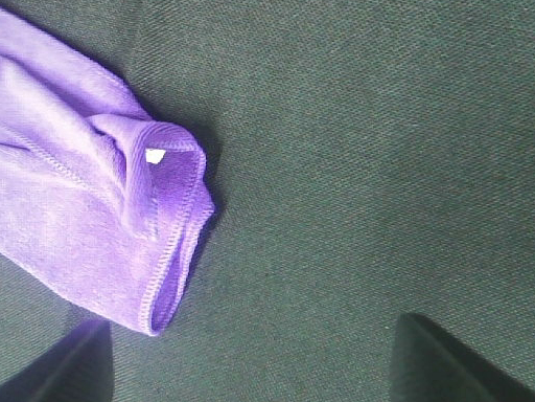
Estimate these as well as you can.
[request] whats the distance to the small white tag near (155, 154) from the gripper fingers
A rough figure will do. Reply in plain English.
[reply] 17 cm.
